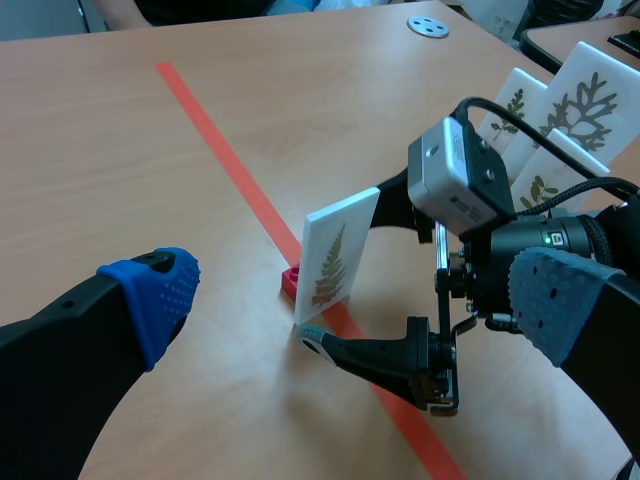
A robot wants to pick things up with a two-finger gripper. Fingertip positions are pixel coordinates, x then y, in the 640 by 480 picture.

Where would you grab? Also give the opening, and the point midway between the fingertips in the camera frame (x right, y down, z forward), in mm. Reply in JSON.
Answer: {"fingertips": [[286, 255], [380, 219]], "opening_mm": 72, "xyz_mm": [8, -7, 251]}

